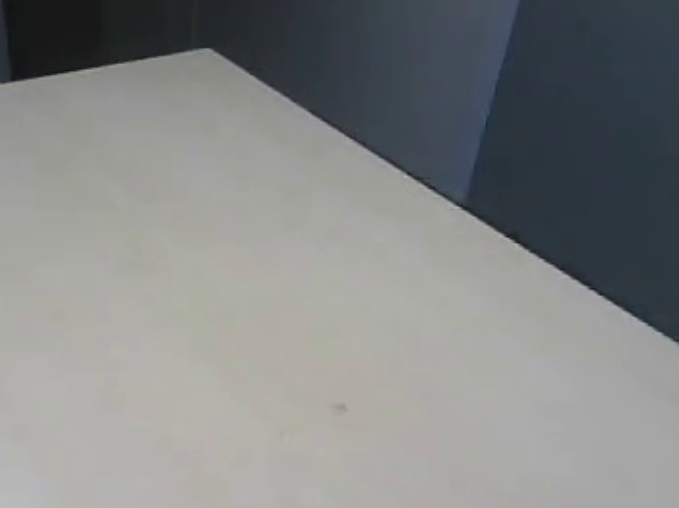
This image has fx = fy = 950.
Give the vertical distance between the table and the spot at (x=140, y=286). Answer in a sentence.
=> Its height is 0.0 inches.
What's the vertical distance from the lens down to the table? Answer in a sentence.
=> The camera is at 11.6 inches.
